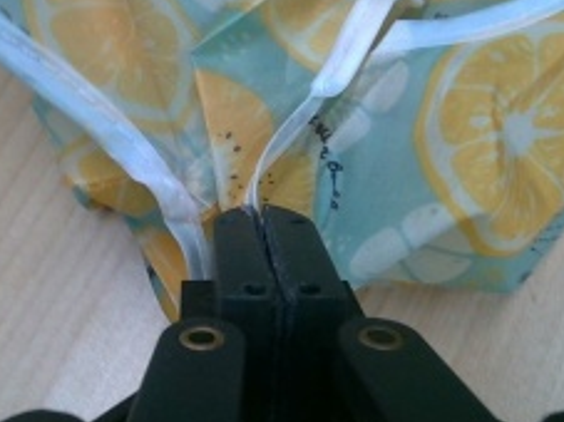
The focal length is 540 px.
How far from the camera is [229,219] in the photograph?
4.03 inches

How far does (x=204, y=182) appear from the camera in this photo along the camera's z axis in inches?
4.45

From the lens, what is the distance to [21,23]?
97 millimetres

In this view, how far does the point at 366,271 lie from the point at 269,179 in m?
0.03

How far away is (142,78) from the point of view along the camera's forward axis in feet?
0.36

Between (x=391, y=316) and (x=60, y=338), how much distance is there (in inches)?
3.73

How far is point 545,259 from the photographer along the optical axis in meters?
0.17

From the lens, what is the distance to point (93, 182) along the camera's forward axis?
0.421 ft

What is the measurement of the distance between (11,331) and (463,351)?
0.13m

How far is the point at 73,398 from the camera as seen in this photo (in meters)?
0.14

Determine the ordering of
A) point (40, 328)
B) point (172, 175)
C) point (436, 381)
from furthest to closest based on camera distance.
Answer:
point (40, 328) → point (172, 175) → point (436, 381)

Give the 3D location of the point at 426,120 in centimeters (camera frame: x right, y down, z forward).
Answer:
(2.8, -1.8, 11.3)

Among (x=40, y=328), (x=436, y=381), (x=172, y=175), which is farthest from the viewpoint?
(x=40, y=328)

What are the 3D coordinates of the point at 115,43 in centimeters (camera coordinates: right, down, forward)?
(-3.3, -3.3, 10.4)

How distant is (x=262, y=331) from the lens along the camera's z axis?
80mm

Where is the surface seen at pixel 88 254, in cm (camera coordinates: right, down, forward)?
(-5.8, 1.3, 15.5)

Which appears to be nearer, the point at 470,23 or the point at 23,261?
the point at 470,23

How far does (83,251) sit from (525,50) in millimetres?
122

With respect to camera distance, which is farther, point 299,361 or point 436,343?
point 436,343

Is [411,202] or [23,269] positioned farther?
[23,269]

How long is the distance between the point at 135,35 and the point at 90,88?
17 millimetres

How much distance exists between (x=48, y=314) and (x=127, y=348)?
2.6 cm

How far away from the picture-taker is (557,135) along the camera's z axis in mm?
116
